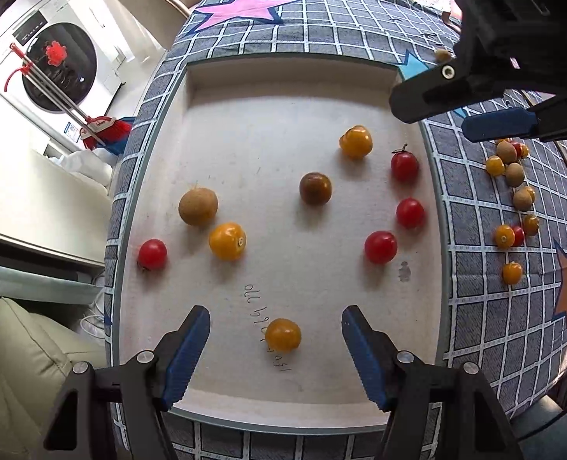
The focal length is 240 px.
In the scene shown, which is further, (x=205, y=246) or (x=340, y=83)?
(x=340, y=83)

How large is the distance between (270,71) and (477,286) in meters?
0.27

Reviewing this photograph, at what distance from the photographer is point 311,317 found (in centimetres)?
15.0

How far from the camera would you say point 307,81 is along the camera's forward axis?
20.9 cm

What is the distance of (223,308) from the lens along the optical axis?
0.15 meters

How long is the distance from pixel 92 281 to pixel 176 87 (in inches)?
35.95

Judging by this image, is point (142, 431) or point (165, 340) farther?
point (165, 340)

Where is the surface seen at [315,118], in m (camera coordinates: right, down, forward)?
(0.028, -0.098, 0.194)

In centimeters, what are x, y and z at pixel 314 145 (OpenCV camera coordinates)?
(2.5, -6.8, 18.5)

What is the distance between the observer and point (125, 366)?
0.194ft

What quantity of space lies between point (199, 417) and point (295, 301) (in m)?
0.10

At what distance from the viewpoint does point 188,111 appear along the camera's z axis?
20.6 cm

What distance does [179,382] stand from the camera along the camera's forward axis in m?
0.07

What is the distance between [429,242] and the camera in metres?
0.15

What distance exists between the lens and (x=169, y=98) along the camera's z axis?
17.3 cm

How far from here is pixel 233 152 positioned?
0.19 m

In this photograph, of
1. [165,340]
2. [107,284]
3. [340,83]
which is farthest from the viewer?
[340,83]

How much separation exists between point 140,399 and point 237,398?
11.3 centimetres

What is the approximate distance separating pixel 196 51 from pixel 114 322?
0.33 metres

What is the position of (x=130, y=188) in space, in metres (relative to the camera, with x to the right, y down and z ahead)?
(-0.139, -0.040, 0.185)

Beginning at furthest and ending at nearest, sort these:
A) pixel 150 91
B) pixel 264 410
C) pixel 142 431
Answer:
pixel 150 91 → pixel 264 410 → pixel 142 431

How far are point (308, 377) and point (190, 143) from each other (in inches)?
8.26

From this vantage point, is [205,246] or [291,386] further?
[205,246]
